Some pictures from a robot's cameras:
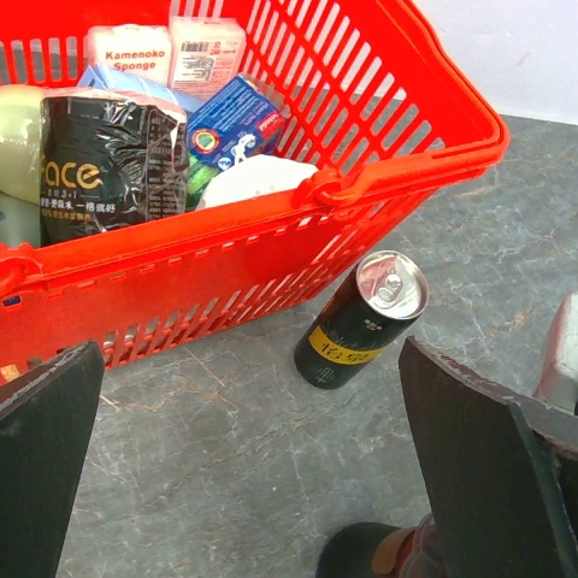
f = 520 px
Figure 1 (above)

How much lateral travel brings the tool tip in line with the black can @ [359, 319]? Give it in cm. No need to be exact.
right by 7 centimeters
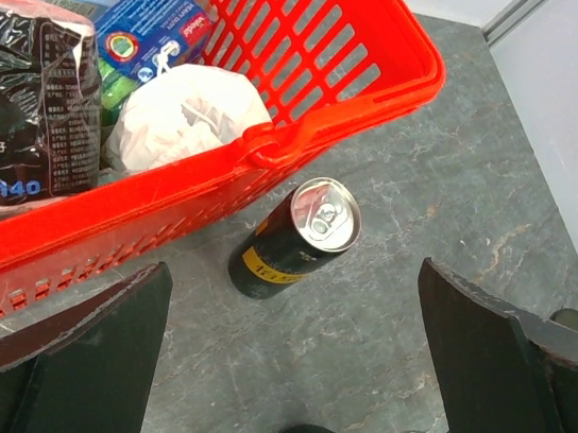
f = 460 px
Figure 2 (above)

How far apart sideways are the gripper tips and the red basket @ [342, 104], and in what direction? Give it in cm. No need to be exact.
right by 2 centimeters
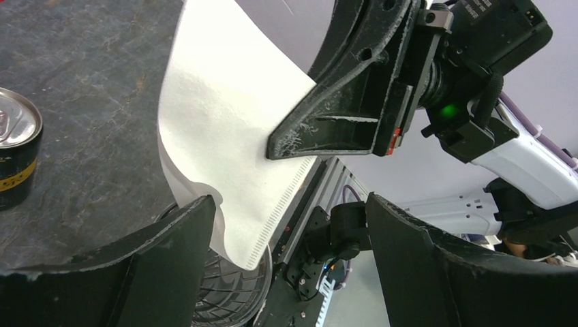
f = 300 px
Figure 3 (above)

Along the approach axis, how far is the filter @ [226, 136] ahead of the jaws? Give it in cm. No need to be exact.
3 centimeters
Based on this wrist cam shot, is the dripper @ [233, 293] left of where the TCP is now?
yes
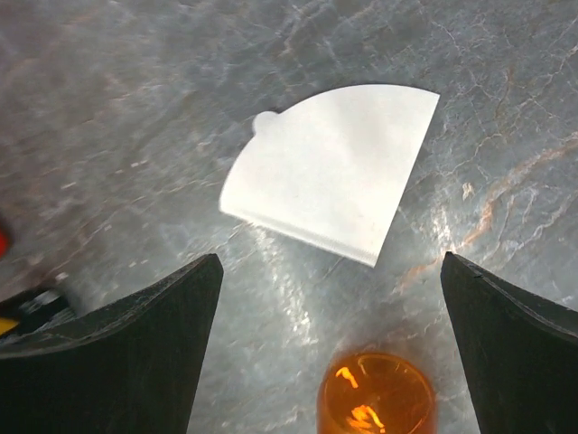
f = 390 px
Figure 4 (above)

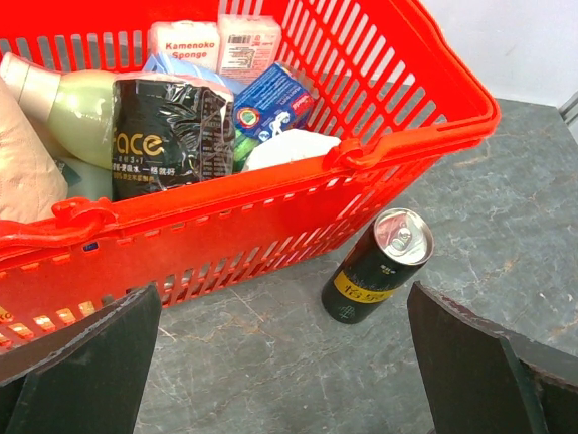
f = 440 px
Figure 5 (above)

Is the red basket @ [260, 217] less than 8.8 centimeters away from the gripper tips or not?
no
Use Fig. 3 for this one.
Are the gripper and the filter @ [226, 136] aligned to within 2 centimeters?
no
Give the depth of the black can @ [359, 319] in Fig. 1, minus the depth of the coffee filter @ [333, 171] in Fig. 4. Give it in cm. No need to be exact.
10 centimeters
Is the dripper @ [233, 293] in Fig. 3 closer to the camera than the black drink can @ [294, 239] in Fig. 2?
yes
